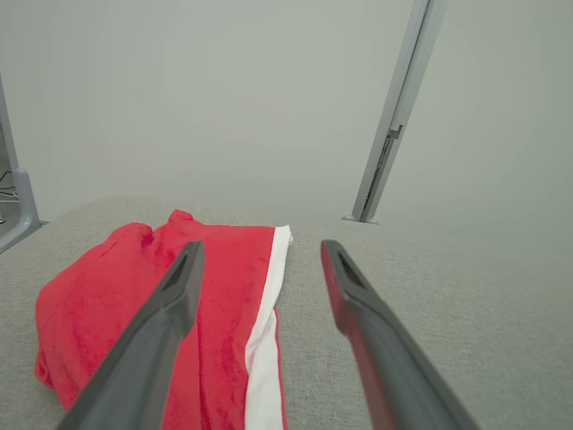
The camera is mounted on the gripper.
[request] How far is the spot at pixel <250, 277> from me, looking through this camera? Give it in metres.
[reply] 0.282 metres
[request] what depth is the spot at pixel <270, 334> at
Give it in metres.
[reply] 0.231 metres
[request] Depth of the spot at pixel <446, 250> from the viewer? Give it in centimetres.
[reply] 45.1 centimetres
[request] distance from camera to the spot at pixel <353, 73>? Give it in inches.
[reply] 28.4 inches
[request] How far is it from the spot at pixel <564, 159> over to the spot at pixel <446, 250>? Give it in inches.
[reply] 26.0 inches
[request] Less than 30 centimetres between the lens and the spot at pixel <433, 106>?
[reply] No
